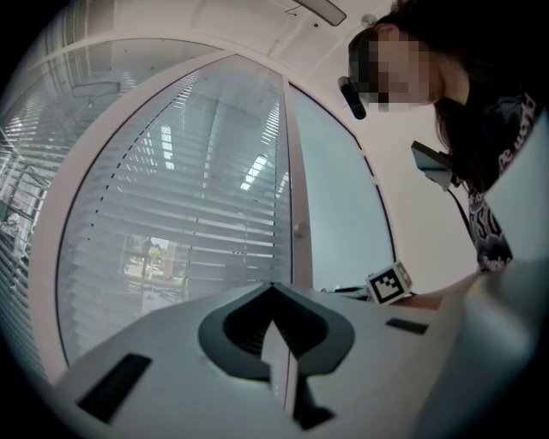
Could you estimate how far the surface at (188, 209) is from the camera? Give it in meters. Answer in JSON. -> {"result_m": 0.197}
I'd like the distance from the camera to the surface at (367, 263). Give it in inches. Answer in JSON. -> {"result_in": 20.0}
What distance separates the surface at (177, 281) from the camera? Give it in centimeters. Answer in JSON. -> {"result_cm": 16.0}
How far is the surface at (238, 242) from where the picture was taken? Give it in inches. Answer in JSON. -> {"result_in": 8.9}
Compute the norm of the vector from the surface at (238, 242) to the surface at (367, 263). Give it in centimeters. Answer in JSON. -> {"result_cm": 59.5}
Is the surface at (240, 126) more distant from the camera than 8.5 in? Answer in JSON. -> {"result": true}
